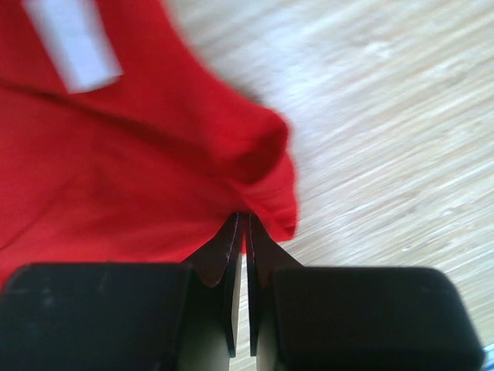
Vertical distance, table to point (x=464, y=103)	0.0 inches
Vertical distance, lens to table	4.7 inches
